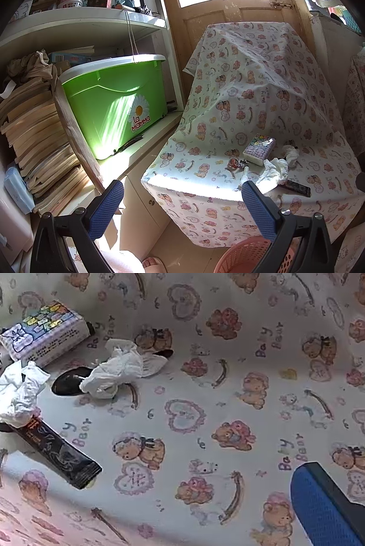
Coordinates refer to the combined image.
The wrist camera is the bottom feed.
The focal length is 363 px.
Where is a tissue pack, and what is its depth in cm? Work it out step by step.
Pixel: (45, 334)
Endpoints: (10, 357), (79, 314)
Span in the image = sqrt((79 - 10)^2 + (357 - 314)^2) = 81 px
Actual span: about 7.4 cm
Distance from the camera = focal length * actual span / span in the image = 363 * 7.4 / 81 = 33.2 cm
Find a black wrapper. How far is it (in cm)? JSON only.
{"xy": [58, 447], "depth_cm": 24.9}
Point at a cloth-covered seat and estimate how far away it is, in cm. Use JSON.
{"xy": [202, 376], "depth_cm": 32.6}
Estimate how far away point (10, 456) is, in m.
0.25
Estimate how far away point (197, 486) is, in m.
0.23
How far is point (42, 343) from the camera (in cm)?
31.4
